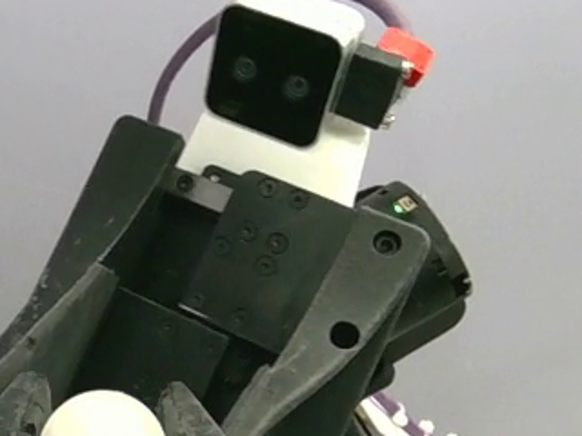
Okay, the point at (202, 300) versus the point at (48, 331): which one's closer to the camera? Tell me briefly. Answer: the point at (48, 331)
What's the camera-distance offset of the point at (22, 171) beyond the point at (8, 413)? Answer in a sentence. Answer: It's 651 millimeters deeper.
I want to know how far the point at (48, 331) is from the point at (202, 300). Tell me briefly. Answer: approx 65 millimeters
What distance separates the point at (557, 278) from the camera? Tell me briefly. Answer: 820 millimeters from the camera.
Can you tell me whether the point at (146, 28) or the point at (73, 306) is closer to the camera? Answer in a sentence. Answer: That's the point at (73, 306).
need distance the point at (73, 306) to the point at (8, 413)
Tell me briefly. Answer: Roughly 87 millimeters in a straight line.
